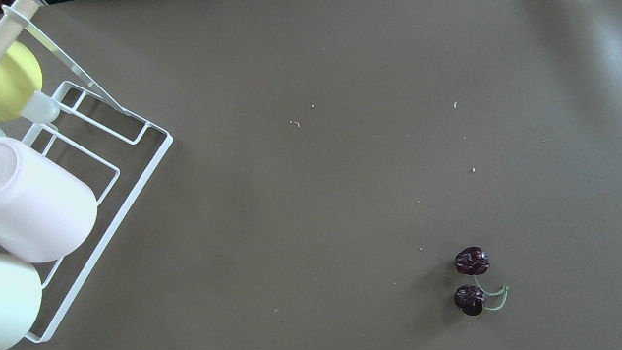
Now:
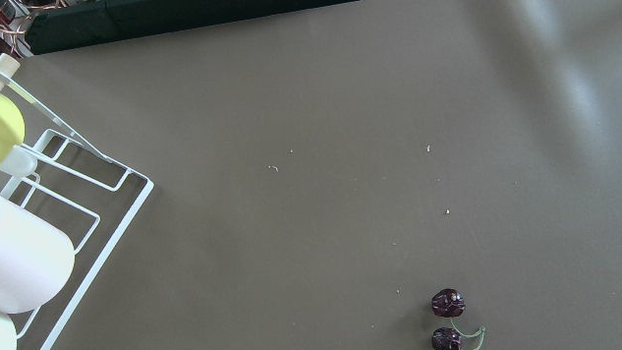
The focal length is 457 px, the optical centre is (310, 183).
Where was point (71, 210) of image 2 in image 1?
[91, 162]
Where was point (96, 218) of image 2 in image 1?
[116, 171]
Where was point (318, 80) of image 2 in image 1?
[342, 32]
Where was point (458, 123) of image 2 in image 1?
[486, 79]
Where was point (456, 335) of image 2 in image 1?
[480, 293]
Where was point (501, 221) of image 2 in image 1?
[528, 180]
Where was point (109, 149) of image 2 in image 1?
[127, 102]
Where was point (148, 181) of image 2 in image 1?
[168, 135]
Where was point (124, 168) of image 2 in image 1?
[143, 122]
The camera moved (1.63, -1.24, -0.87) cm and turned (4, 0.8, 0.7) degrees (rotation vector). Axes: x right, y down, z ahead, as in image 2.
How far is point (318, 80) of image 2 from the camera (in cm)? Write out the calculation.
Same point in image 1: (342, 32)
Lens distortion: small
Without the rotation = (342, 32) rotated by (-4, -0.8, -0.7) degrees = (333, 66)
Shift in x = 333 - 318 = 15 px
Pixels from centre = 333 - 310 = 23 px
Depth = (focal length * move right - pixels from centre * move ahead) / shift = (457 * 1.63 - 23 * (-0.87)) / 15 = (744.91 - (-20.01)) / 15 = 764.92 / 15 = 51.0 cm
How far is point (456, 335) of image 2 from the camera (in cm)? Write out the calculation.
Same point in image 1: (480, 293)
Lens distortion: small
Without the rotation = (480, 293) rotated by (-4, -0.8, -0.7) degrees = (478, 325)
Shift in x = 478 - 456 = 22 px
Pixels from centre = 478 - 310 = 168 px
Depth = (focal length * move right - pixels from centre * move ahead) / shift = (457 * 1.63 - 168 * (-0.87)) / 22 = (744.91 - (-146.16)) / 22 = 891.07 / 22 = 40.5 cm
